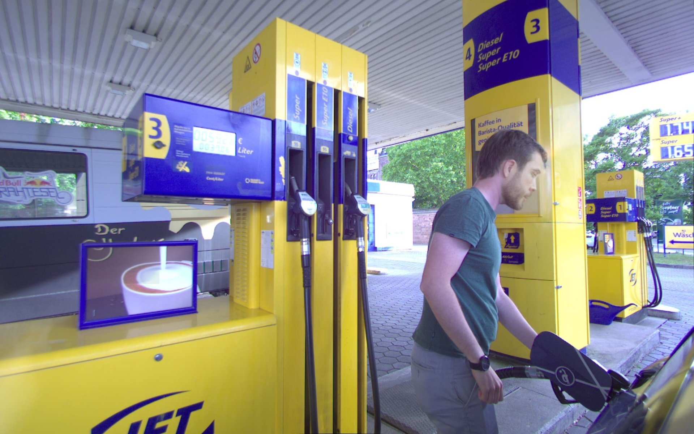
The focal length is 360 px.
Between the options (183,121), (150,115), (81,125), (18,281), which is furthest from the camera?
(81,125)

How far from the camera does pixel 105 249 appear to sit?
4446 mm

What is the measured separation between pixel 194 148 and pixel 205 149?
0.26 metres

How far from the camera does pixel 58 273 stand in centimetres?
421

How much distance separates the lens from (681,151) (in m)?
16.2

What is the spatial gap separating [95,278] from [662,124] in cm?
2203

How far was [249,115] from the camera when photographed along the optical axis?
1362mm

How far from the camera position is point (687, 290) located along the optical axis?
9.21 m

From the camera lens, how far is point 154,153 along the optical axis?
1321mm

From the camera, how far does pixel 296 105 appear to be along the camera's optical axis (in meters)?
1.91

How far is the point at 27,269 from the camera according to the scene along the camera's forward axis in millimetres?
4001

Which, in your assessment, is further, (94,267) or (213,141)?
(94,267)

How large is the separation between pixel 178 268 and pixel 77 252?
1141mm

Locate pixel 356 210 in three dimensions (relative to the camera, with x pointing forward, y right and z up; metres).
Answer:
(1.72, 0.07, 0.01)

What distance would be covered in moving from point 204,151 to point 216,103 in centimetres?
17

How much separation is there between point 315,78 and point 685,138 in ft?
70.7

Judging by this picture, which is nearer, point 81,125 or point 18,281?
point 18,281

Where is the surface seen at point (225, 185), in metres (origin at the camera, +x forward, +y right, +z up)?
(1.49, -0.49, 0.11)

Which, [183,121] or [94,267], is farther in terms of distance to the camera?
[94,267]

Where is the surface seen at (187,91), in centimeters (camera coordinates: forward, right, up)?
(125, -54, 41)

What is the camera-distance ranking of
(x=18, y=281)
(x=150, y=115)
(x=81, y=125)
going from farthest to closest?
(x=81, y=125) > (x=18, y=281) > (x=150, y=115)

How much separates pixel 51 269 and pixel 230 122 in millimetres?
3994

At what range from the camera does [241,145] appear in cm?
136
